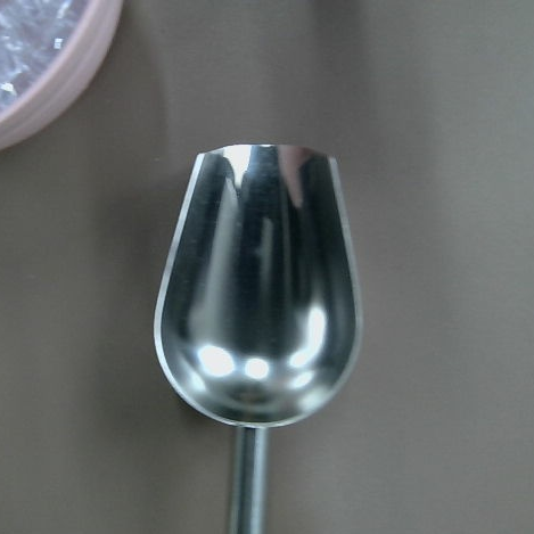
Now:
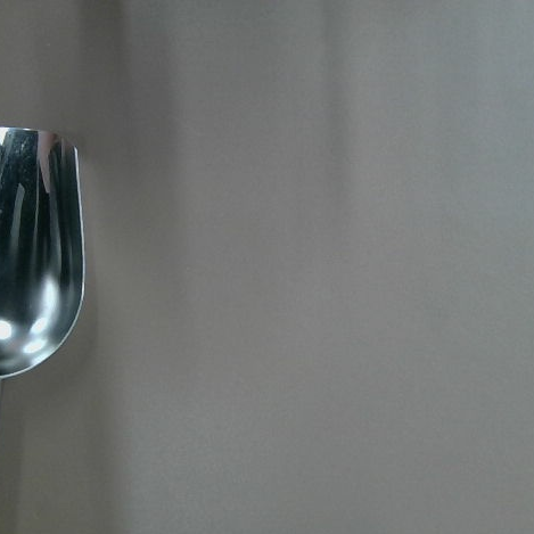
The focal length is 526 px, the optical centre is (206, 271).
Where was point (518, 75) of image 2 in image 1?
out of view
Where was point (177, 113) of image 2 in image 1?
[429, 110]
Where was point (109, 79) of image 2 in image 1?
[348, 80]
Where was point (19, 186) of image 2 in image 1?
[267, 208]
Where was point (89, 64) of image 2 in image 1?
[324, 67]
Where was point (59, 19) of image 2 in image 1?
[288, 22]
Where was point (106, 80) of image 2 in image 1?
[344, 82]
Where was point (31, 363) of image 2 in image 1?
[296, 406]
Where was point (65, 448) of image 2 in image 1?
[320, 500]
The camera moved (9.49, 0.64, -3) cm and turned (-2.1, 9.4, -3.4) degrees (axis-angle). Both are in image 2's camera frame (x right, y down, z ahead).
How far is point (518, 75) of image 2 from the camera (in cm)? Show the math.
Same point in image 1: out of view, so can't triangulate
Estimated depth ~ 32.8 cm
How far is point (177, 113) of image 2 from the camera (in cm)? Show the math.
Same point in image 1: (429, 110)
Lens distortion: small
Corrected for the turn = (429, 110) rotated by (2.1, -9.4, 3.4) degrees = (344, 109)
Disparity in x = 344 - 177 = 167 px
Pixels from centre = 344 - 206 = 138 px
Depth = (focal length * move right - pixels from centre * move ahead) / disparity = (526 * 9.49 - 138 * (-3)) / 167 = (4991.74 - (-414)) / 167 = 5405.74 / 167 = 32.4 cm
